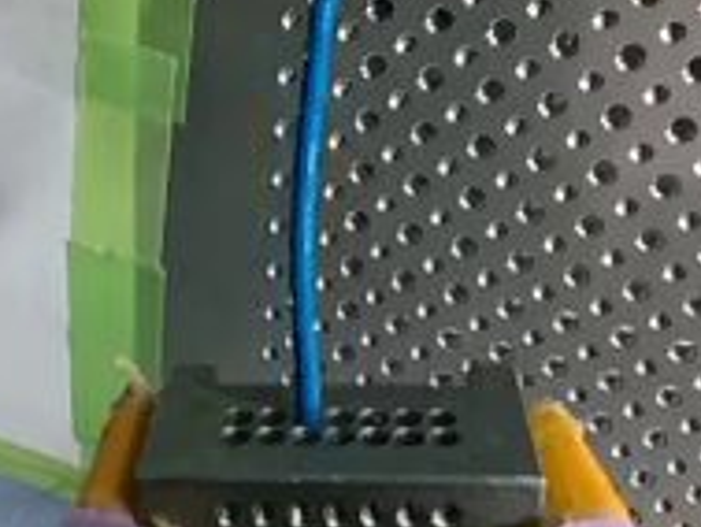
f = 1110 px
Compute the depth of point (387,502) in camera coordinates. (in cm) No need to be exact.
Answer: around 11 cm
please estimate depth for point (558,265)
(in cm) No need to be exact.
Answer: around 39 cm
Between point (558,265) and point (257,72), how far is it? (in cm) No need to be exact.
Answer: around 12 cm
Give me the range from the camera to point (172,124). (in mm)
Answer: around 408 mm
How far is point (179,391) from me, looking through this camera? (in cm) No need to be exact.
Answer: around 13 cm
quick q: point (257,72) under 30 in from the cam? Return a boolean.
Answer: true
